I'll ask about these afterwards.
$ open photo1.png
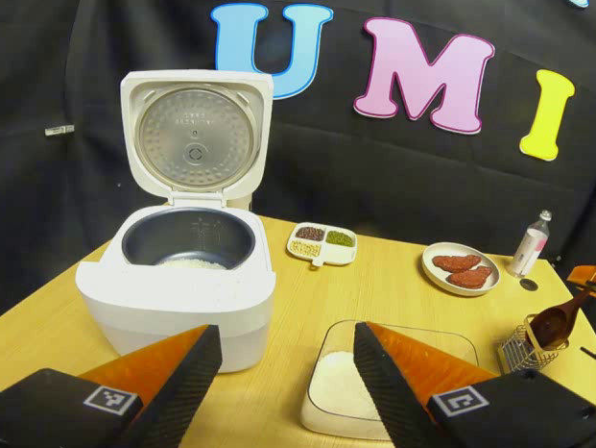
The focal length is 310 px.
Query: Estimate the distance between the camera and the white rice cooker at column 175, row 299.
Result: about 28.1 cm
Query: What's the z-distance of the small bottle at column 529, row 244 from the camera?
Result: about 61.8 cm
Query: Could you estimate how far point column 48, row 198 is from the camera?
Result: about 75.4 cm
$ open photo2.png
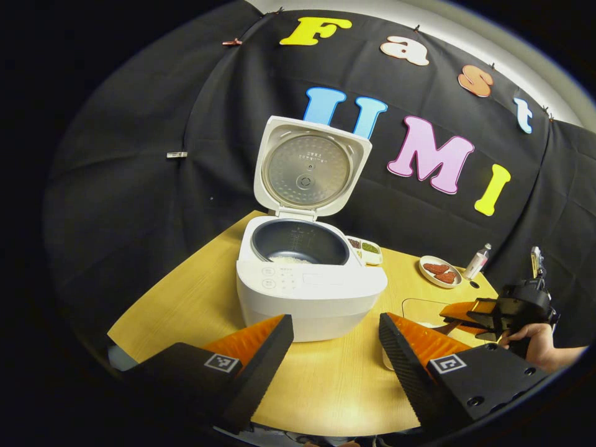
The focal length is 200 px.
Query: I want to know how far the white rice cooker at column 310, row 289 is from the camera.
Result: about 23.5 cm
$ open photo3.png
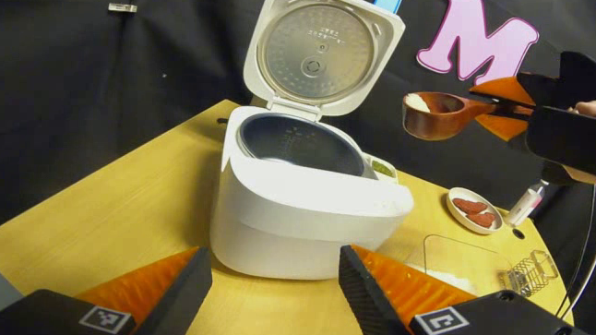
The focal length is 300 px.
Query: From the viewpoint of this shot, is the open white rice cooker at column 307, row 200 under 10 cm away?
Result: no
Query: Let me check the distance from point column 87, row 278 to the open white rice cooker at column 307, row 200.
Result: about 28.4 cm
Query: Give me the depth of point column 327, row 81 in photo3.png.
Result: about 50.8 cm
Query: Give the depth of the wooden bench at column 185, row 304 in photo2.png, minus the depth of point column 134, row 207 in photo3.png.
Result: -6.0 cm
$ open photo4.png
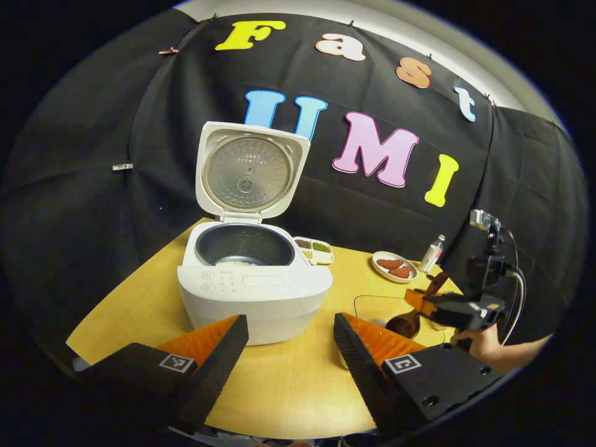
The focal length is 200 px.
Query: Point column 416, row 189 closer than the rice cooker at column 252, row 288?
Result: no
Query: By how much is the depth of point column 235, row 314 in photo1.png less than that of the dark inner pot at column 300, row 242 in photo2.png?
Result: 22.1 cm
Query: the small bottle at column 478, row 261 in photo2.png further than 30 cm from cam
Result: yes
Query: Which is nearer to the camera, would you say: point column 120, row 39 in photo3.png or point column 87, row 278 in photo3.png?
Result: point column 87, row 278 in photo3.png
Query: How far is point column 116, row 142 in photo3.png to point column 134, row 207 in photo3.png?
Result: about 67.3 cm
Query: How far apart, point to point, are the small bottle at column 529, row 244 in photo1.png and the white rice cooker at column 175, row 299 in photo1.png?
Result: about 78.6 cm
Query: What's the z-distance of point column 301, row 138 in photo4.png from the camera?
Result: about 41.0 cm
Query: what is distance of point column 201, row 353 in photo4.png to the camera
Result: about 7.8 cm
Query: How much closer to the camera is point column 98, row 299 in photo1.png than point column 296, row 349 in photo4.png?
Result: 6.0 cm
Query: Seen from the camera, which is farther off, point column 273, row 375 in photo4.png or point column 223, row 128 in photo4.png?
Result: point column 223, row 128 in photo4.png
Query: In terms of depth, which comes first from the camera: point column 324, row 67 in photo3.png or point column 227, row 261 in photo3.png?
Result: point column 227, row 261 in photo3.png
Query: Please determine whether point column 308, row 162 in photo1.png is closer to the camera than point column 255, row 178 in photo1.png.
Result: no
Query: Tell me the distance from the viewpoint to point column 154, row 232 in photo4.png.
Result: about 79.7 cm
